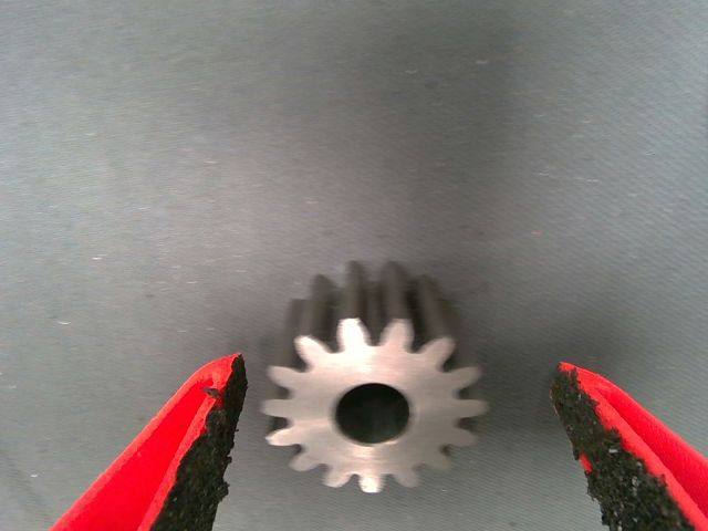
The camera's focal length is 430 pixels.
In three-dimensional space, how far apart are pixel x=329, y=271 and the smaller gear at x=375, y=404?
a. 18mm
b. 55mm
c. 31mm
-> c.
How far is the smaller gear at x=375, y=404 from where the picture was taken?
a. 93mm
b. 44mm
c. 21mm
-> a.
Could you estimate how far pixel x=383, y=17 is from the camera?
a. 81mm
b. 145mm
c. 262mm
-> a.
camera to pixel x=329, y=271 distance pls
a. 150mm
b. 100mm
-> b.
